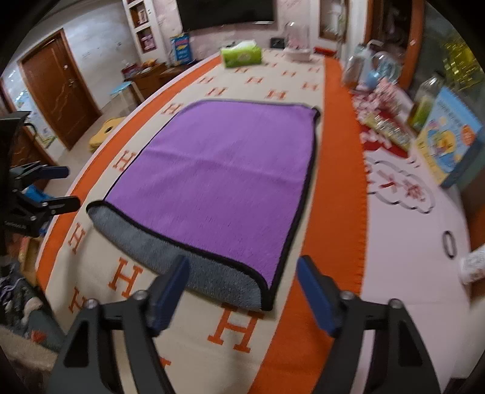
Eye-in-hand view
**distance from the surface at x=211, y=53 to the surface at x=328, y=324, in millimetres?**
2553 millimetres

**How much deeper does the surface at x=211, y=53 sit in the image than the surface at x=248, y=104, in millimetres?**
1322 millimetres

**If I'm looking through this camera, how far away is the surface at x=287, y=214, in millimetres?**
209 millimetres

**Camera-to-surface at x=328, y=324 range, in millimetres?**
64 millimetres

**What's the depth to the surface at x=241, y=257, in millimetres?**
189 millimetres

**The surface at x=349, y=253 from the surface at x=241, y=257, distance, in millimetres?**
123 millimetres

